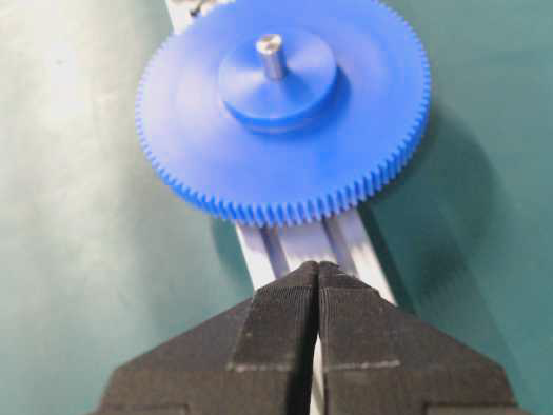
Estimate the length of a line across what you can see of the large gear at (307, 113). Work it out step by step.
Actual size ≈ 14.5 cm
Edge pixels: (136, 113), (428, 113)
Size in the image = 428 - 136 = 292 px
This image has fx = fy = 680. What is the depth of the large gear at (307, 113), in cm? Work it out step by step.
Distance from the camera = focal length × actual size / size in the image = 680 × 14.5 / 292 = 33.8 cm
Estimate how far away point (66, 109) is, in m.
0.426
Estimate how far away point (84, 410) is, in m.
0.327
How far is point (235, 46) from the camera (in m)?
0.350
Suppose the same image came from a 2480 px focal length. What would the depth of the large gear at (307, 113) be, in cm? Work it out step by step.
Distance from the camera = focal length × actual size / size in the image = 2480 × 14.5 / 292 = 123.2 cm
